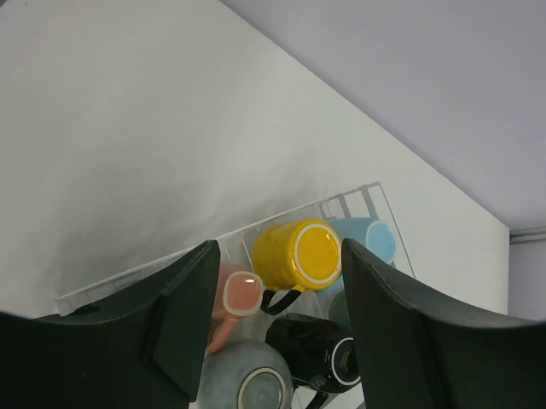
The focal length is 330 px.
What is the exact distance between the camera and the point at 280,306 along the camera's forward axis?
38.1cm

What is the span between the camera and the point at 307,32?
0.560m

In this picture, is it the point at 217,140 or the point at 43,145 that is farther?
the point at 217,140

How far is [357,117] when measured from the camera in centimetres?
66.1

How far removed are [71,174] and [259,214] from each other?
25.0 centimetres

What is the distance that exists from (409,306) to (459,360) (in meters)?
0.024

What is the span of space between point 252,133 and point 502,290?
72.8 centimetres

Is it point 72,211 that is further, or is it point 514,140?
point 514,140

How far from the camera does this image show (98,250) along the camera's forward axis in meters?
0.384

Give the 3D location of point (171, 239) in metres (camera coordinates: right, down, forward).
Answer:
(-0.137, 0.044, 0.429)

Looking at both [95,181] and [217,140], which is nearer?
[95,181]

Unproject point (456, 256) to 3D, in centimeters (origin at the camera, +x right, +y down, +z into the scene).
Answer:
(40.0, 11.5, 73.7)

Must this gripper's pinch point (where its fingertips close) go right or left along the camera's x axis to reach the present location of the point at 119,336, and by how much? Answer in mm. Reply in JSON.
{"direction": "left", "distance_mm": 30}

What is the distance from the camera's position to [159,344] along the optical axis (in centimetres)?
7.9

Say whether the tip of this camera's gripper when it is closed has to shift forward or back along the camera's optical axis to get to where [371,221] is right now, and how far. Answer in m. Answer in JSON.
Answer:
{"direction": "forward", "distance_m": 0.261}

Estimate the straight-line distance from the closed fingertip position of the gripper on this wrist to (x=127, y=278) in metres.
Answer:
0.310

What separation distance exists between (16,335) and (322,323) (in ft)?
1.212

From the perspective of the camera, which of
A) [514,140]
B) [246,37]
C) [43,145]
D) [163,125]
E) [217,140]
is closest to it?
[43,145]

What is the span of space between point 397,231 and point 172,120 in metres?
0.459

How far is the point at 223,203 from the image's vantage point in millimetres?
476

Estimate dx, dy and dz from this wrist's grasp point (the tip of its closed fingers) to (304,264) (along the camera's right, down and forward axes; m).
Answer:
(0.030, 0.047, 0.221)

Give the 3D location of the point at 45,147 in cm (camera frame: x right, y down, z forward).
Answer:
(-26.5, -6.6, 37.7)

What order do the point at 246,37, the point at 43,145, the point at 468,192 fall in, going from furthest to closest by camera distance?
the point at 468,192 → the point at 246,37 → the point at 43,145

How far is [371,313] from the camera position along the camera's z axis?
0.330ft

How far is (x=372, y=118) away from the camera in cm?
68.7

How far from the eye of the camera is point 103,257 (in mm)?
385

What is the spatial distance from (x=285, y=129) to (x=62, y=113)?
31.8 centimetres
